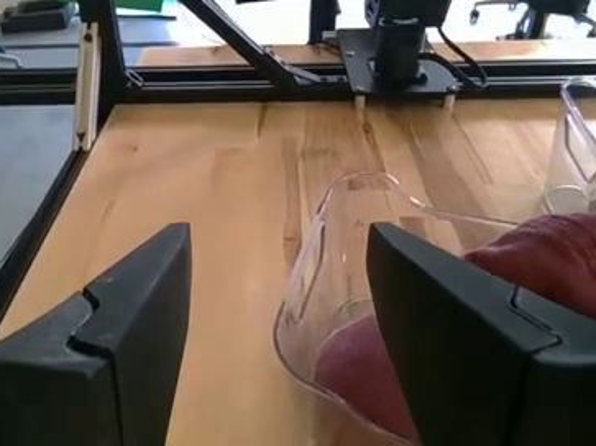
Does the reddish cloth at (572, 264) appear on the right-hand side relative to the gripper? -> Yes
Up-down offset from the TCP line to the reddish cloth at (572, 264), per the wrist camera? Tell me briefly. -> Estimate: 9cm down.
Depth of the reddish cloth at (572, 264) from the viewer? Answer in a sentence. -> That's 26cm.
